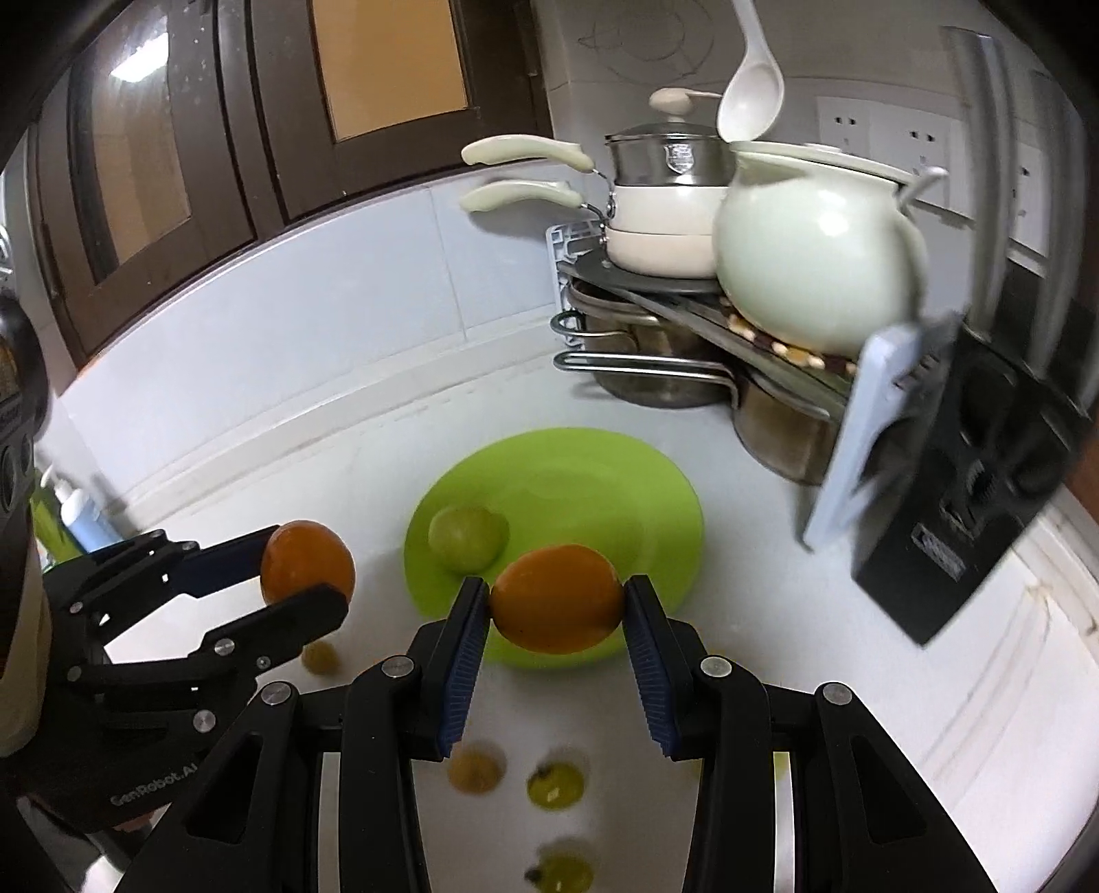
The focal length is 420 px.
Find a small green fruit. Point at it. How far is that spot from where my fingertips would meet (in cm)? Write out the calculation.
Where the fingertips would meet: pixel (559, 587), depth ≈ 12.9 cm
Small green fruit: pixel (467, 538), depth ≈ 27.4 cm
Forward = object depth − fingertip depth = 27.4 − 12.9 = 14.5 cm
Right of the fingertips ≈ -6.0 cm
Down from the fingertips ≈ 0.8 cm
Distance = √(forward² + right² + down²) = √(14.5² + (-6.0)² + 0.8²) = 15.7 cm
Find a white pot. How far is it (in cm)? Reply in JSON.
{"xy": [822, 255], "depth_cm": 17.2}
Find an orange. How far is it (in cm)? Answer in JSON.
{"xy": [558, 600], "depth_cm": 10.7}
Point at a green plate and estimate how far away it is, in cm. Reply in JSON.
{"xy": [593, 488], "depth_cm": 34.6}
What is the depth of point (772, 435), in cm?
31.4
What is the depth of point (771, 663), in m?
0.216
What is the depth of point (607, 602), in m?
0.108
